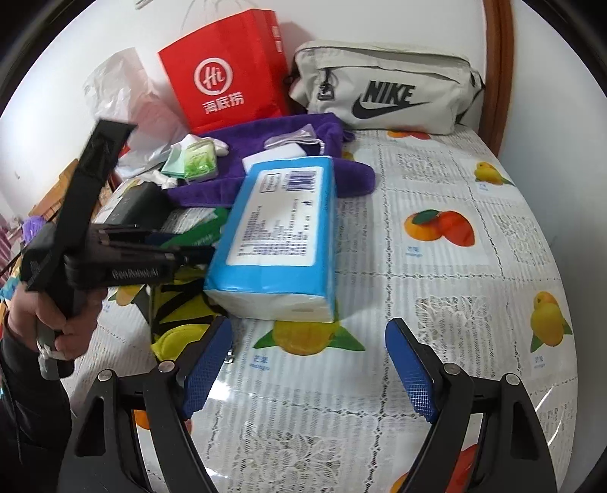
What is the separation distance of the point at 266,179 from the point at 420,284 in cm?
17.2

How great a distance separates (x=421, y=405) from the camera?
0.065m

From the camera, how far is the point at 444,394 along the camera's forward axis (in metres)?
0.060

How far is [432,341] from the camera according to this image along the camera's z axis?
157 mm

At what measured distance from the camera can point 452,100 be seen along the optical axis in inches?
11.32

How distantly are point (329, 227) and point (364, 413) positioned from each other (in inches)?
5.60

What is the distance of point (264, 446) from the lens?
12.8cm

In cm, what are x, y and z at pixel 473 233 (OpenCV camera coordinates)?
(18.1, -2.6, 20.9)

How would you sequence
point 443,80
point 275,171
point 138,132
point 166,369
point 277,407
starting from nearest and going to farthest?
point 166,369, point 277,407, point 275,171, point 443,80, point 138,132

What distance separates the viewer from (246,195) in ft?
0.676

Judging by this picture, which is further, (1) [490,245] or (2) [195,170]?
(2) [195,170]

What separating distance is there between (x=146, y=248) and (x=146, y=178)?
446 millimetres

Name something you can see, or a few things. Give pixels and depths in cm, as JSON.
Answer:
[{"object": "fruit-printed tablecloth", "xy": [455, 303], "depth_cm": 17.0}]

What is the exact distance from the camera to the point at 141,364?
7.07 inches

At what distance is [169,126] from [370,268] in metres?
0.531

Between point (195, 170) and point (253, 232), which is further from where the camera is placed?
point (195, 170)

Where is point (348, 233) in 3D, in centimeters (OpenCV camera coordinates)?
(4.1, -2.5, 23.7)

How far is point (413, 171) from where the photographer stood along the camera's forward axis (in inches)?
11.21
